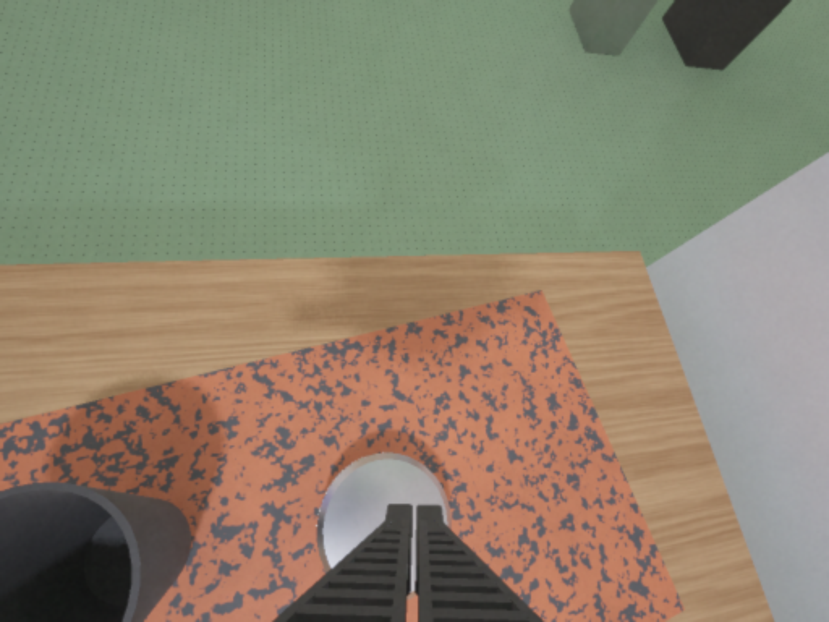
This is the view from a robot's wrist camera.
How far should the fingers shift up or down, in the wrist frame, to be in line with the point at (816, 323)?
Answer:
Up: 64 mm.
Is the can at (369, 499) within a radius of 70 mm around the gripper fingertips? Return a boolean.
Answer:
False
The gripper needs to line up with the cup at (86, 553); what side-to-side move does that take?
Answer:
Left: 196 mm.
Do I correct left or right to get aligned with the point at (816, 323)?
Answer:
Right.
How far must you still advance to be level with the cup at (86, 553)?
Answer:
96 mm.
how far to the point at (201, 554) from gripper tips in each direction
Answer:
Left: 135 mm / down: 81 mm / forward: 110 mm.
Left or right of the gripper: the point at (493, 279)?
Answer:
Right.
